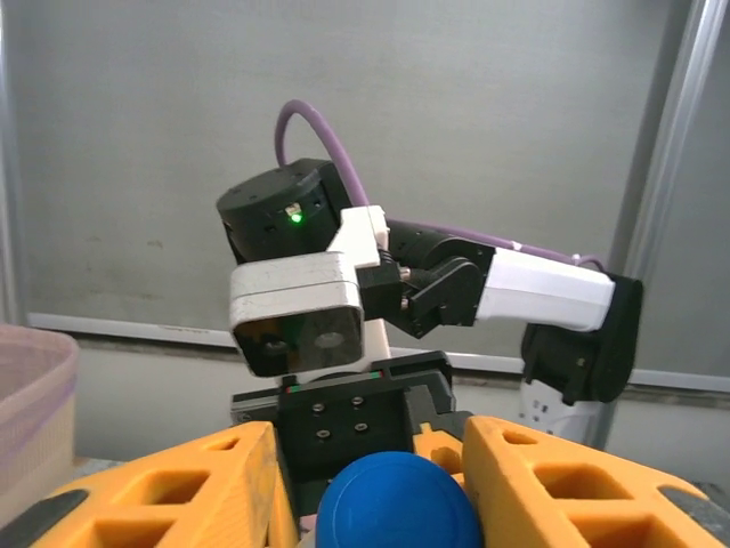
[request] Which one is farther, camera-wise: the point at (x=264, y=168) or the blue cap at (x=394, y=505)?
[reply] The point at (x=264, y=168).
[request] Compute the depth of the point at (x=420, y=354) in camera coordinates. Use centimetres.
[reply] 20.3 cm.
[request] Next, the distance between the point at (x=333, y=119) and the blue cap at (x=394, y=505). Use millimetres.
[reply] 719 mm.
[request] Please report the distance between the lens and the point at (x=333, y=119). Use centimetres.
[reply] 73.4 cm.
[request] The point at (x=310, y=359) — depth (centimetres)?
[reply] 15.7 cm.
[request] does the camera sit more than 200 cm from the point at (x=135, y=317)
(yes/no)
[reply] No.
